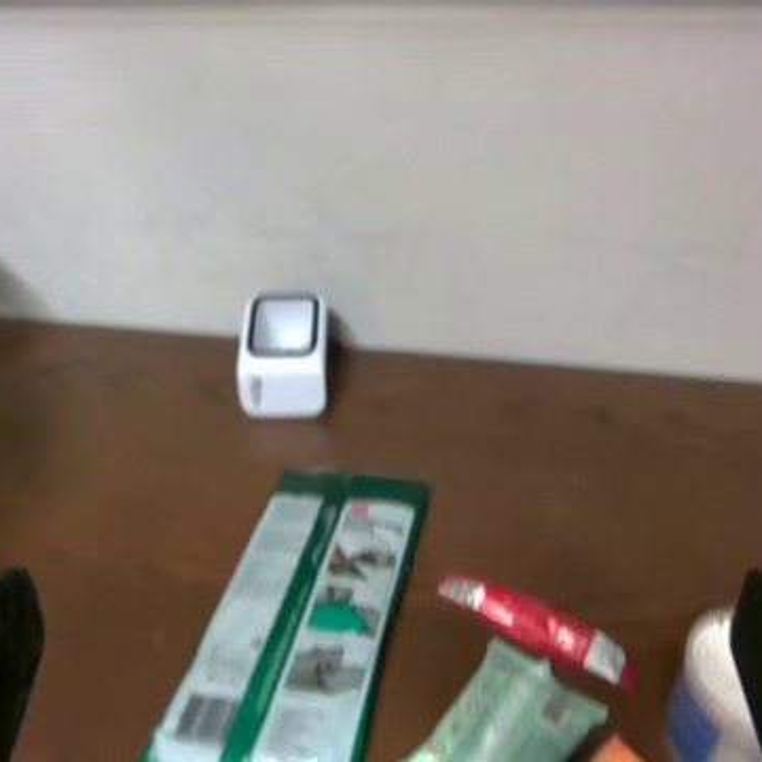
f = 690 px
(1) how far up or down should you move the gripper, in its own frame, to line up on the pale green packet?
Solution: 299 mm down.
(2) The pale green packet, relative to the gripper: left side or right side?
Solution: Right.
(3) How far ahead of the fingertips, along the gripper's axis, is the pale green packet?
Solution: 227 mm.
